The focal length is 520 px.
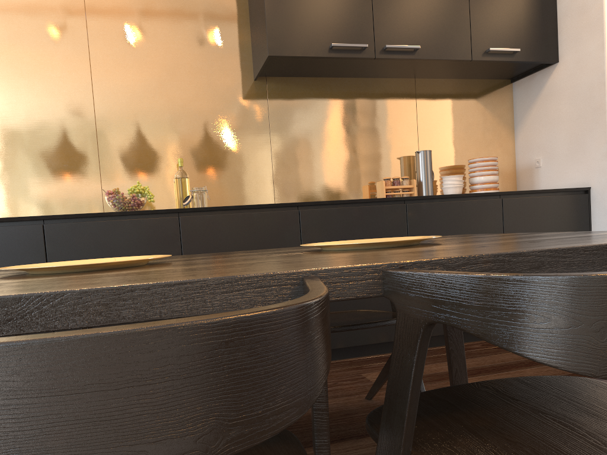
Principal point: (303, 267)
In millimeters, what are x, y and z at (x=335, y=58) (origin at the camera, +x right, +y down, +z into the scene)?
(190, -1224, 3084)

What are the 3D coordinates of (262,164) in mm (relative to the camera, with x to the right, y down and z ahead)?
(-271, -671, 3450)

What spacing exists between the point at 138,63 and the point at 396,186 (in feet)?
5.94

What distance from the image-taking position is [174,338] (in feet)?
1.22

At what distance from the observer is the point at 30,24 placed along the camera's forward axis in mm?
3058

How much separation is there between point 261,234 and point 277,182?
82 cm

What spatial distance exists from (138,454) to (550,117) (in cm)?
384

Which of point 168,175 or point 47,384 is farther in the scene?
point 168,175

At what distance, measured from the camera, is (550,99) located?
3559 millimetres

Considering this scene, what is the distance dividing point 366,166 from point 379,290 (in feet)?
9.95

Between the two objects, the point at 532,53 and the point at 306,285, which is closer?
the point at 306,285

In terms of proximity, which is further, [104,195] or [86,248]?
[104,195]

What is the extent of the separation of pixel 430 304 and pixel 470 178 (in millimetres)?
3228

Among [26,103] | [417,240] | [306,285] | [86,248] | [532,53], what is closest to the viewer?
[306,285]

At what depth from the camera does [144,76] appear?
3.23m

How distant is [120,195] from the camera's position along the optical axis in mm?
2698

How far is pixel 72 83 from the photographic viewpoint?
313cm

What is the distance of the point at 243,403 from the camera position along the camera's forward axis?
16.0 inches

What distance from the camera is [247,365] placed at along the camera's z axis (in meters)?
0.40

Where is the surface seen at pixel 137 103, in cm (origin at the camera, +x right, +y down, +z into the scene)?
(-102, -101, 323)

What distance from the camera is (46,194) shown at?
3.12 metres

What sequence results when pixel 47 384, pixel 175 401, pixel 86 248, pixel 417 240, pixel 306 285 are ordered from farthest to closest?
pixel 86 248
pixel 417 240
pixel 306 285
pixel 175 401
pixel 47 384

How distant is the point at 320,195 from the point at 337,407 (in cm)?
177
